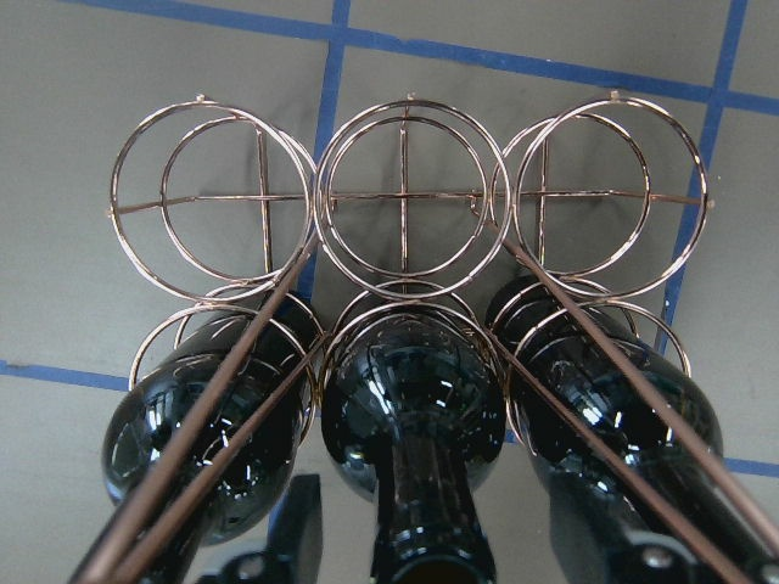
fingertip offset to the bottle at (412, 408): 0.2 inches to the left, 0.7 inches up, 1.0 inches forward
